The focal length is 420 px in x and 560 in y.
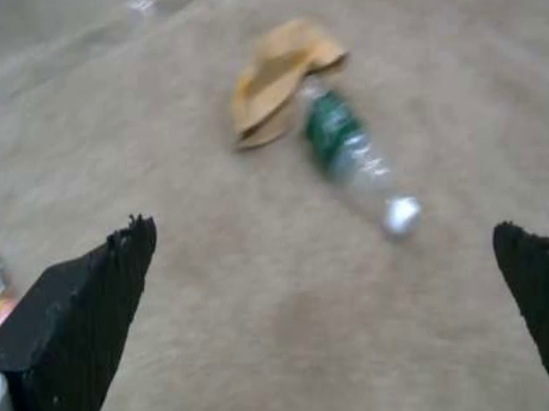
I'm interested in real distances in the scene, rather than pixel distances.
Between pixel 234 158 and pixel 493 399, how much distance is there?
33.6 centimetres

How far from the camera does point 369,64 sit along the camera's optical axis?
67.2 centimetres

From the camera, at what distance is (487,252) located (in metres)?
0.470

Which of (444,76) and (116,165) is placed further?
(444,76)

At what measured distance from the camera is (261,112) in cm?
50.8

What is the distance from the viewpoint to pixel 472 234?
1.587 feet

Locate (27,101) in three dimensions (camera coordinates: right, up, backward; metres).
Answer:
(-0.300, 0.095, -0.528)

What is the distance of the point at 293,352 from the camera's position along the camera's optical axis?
14.69 inches

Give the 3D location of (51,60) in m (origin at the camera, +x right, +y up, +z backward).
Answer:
(-0.298, 0.145, -0.580)

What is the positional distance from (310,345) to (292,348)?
0.017 meters

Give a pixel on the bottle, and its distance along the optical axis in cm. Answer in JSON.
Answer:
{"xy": [348, 152], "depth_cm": 46.6}

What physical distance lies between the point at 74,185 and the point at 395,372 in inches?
14.20

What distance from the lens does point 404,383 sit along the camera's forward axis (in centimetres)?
36.8

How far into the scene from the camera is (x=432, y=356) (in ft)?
1.268

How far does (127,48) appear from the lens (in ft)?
2.022

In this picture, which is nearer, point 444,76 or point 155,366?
point 155,366

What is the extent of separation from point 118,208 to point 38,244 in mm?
78

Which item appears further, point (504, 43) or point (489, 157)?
point (504, 43)
